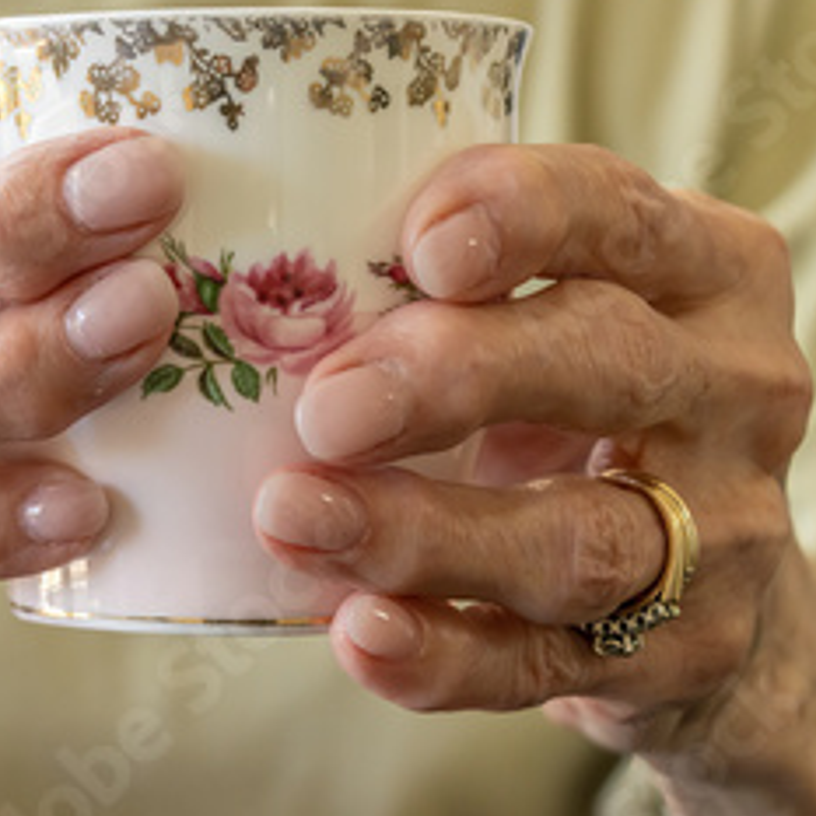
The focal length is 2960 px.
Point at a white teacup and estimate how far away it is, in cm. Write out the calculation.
Location: (229, 260)
Edges: (159, 625), (271, 15)
Size in pixels = sqrt((271 - 159)^2 + (625 - 15)^2) = 620 px
True size ≈ 7.5 cm
Distance from the camera = focal length * true size / size in pixels = 2960 * 7.5 / 620 = 35.8 cm
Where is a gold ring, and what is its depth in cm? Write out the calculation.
Location: (667, 579)
Edges: (628, 656), (670, 485)
Size in pixels = sqrt((670 - 628)^2 + (656 - 485)^2) = 176 px
True size ≈ 2.3 cm
Distance from the camera = focal length * true size / size in pixels = 2960 * 2.3 / 176 = 38.7 cm
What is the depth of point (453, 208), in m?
0.356
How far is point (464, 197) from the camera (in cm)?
35.6
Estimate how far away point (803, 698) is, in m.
0.417
